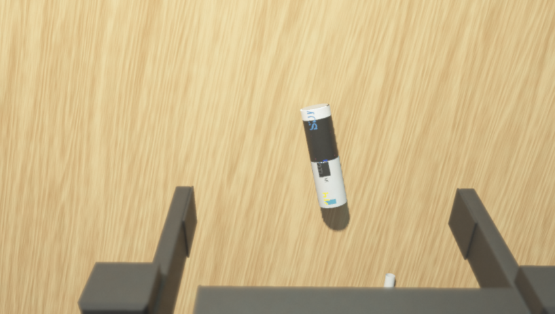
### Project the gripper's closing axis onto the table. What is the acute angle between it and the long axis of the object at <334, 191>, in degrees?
78 deg

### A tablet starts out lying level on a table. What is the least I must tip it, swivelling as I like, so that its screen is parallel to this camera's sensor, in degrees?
13 deg

